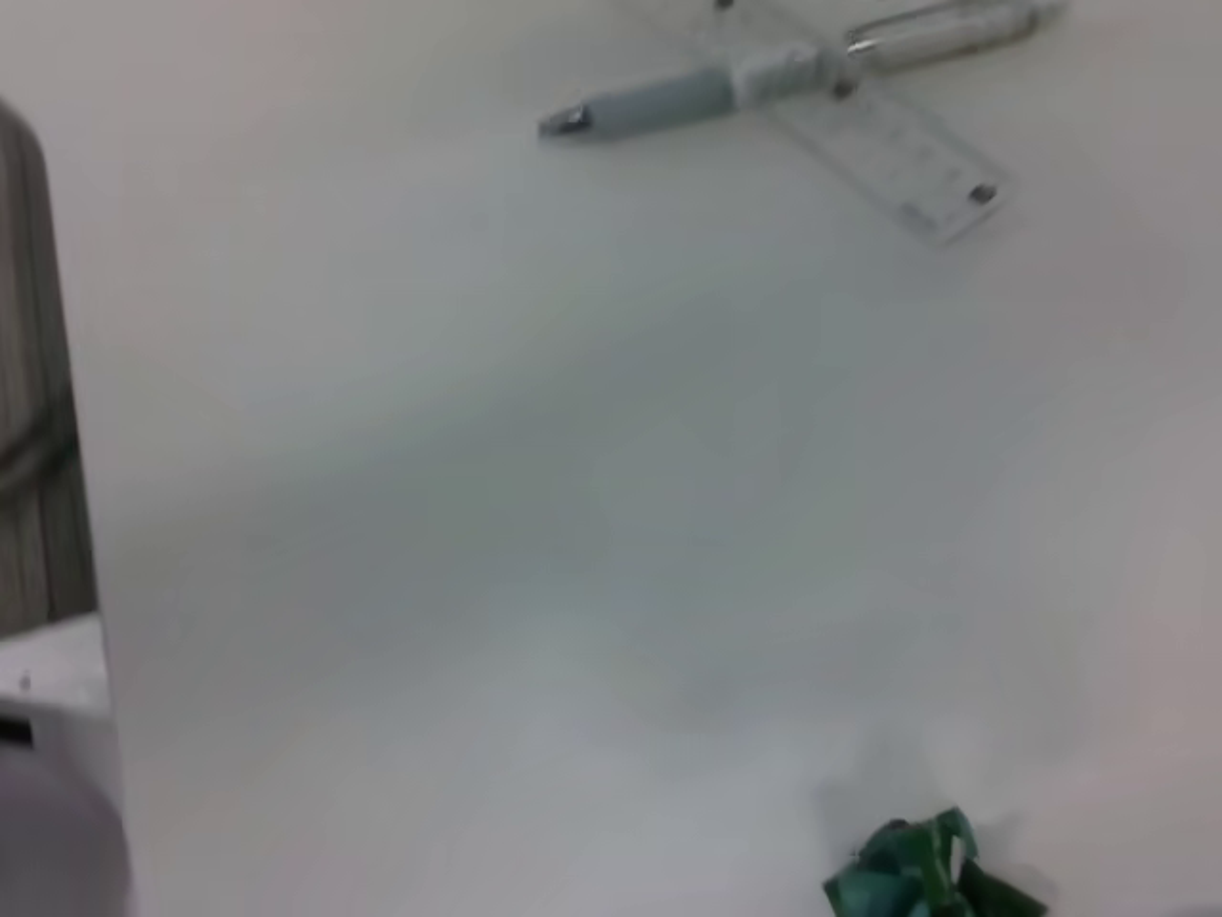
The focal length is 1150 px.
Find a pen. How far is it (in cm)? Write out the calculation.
Position in the image: (760, 86)
Edge pixels: (796, 42), (809, 90)
Size in pixels = √((809 - 796)² + (90 - 42)²) = 50 px
Real size ≈ 1.4 cm
Distance from the camera = focal length · real size / size in pixels = 1150 · 1.4 / 50 = 32.2 cm
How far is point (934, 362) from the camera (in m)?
0.295
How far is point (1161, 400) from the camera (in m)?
0.282
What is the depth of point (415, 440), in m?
0.309
